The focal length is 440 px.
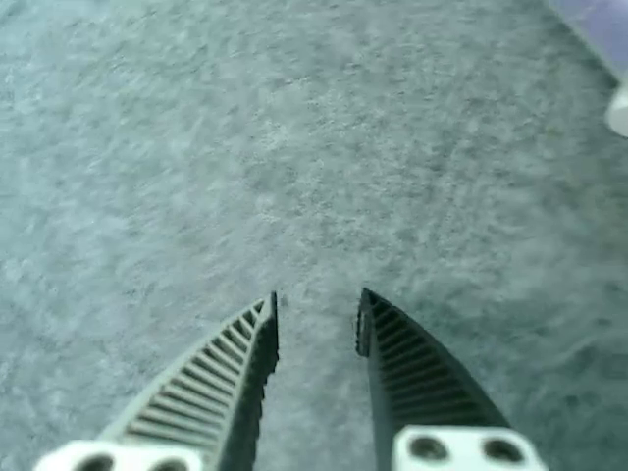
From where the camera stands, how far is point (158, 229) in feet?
0.62

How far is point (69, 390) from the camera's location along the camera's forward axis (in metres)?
0.18

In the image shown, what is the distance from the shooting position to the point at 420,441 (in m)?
0.07

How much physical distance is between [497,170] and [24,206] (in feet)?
0.68

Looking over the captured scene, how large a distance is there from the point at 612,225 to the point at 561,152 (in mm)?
30

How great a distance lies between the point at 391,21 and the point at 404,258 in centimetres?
10.3

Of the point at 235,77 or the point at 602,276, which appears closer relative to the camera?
the point at 602,276

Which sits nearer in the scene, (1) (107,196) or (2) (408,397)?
(2) (408,397)

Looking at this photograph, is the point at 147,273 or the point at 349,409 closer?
the point at 349,409

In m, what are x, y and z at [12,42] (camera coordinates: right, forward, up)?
(-0.163, 0.240, 0.105)

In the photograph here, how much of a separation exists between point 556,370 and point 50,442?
18.7cm

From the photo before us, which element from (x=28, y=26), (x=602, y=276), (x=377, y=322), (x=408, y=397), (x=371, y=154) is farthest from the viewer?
(x=28, y=26)

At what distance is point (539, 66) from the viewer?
168mm

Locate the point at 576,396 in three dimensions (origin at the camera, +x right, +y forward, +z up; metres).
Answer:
(0.082, 0.138, -0.050)

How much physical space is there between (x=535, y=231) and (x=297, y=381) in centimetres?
9.8

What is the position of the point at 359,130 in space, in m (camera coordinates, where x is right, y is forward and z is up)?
(0.019, 0.178, 0.043)

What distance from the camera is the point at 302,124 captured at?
0.607 ft

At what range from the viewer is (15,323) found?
19.1cm

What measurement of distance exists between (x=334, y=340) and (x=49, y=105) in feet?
0.60

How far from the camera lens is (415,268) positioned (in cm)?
15.9

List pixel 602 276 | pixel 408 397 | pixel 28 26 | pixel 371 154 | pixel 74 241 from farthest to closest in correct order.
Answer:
pixel 28 26
pixel 74 241
pixel 371 154
pixel 602 276
pixel 408 397

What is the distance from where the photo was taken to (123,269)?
0.611 ft

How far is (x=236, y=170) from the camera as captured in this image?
18.7cm
